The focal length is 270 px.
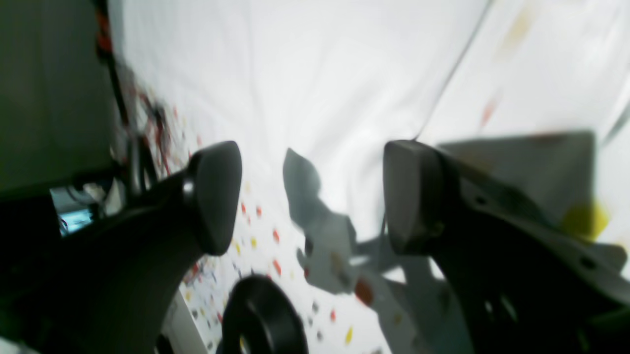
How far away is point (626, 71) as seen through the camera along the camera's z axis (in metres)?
0.058

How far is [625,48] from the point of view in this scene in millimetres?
57
